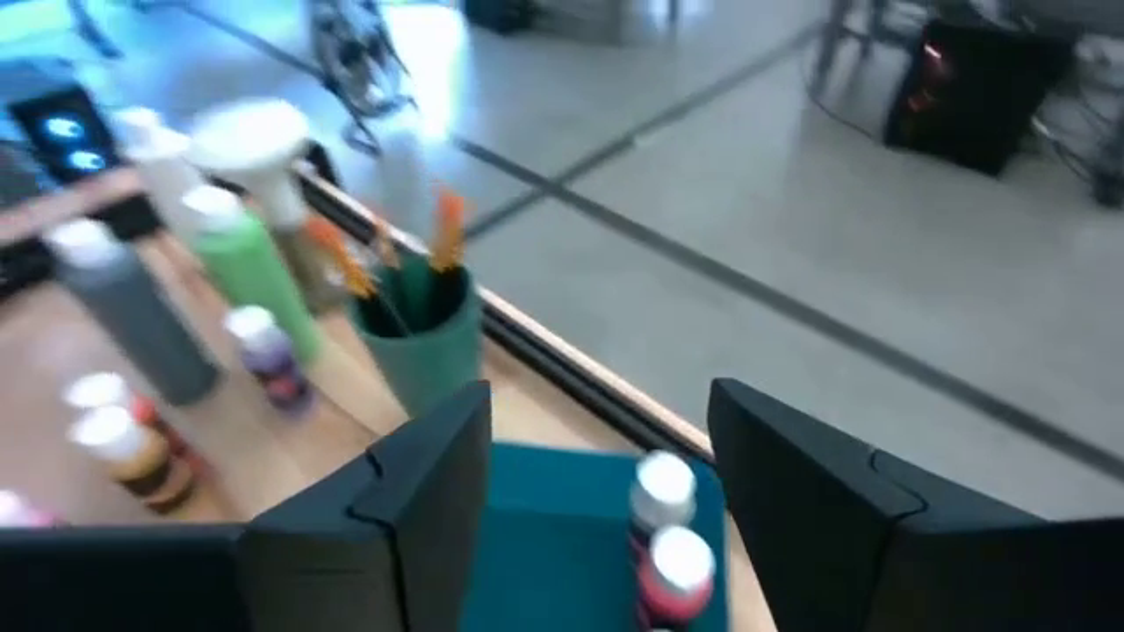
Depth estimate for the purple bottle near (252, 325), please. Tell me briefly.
It's roughly 39.3 cm from the lens.
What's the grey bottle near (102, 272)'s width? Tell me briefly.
Around 4.5 cm across.
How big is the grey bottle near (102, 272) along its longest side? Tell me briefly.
I'd guess 16.0 cm.
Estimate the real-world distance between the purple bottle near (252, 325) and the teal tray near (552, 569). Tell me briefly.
It's about 26.1 cm.
